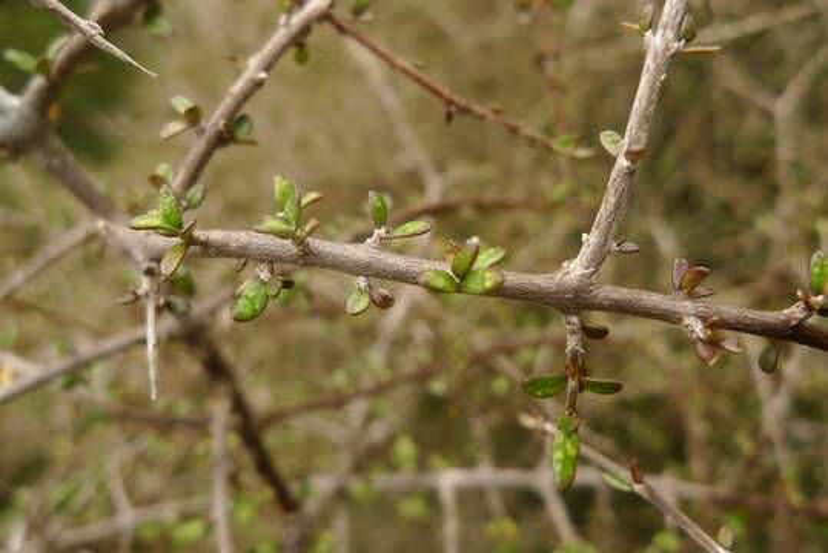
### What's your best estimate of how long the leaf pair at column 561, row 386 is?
about 1.4 centimetres

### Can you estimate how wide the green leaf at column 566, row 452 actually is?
about 0.4 centimetres

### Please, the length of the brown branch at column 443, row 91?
about 5.0 centimetres

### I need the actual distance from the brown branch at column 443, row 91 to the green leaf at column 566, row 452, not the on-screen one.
about 7.7 centimetres

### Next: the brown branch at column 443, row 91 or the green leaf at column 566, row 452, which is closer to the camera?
the green leaf

